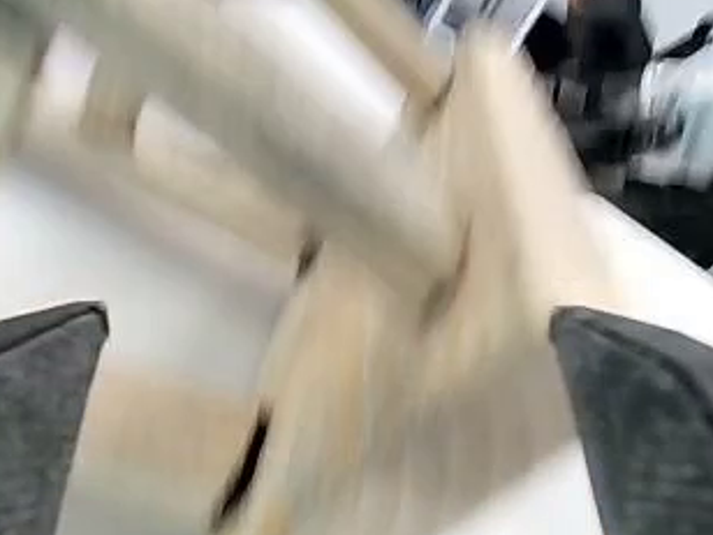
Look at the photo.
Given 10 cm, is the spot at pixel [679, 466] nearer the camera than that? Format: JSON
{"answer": true}
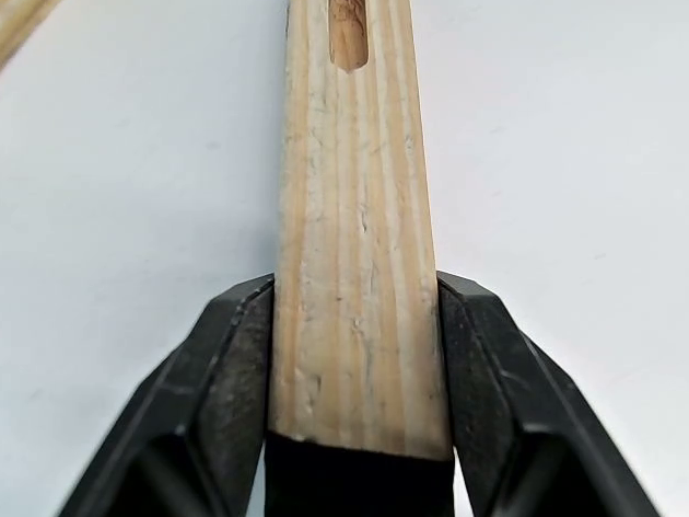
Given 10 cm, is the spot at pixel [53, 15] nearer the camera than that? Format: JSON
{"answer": false}
